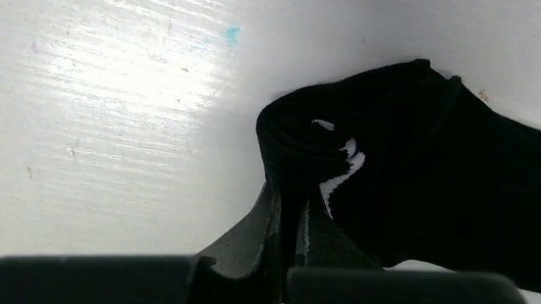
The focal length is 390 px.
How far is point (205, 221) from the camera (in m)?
0.175
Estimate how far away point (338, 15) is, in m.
0.140
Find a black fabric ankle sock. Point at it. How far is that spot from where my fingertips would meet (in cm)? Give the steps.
Where the fingertips would meet: at (297, 191), depth ≈ 14.9 cm
Black fabric ankle sock: at (426, 177), depth ≈ 16.4 cm
Ahead = object depth − fingertip depth = 16.4 − 14.9 = 1.5 cm
Right of the fingertips ≈ 5.5 cm
Down from the fingertips ≈ -0.4 cm
Distance = √(ahead² + right² + down²) = √(1.5² + 5.5² + (-0.4)²) = 5.7 cm
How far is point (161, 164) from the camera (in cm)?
16.0
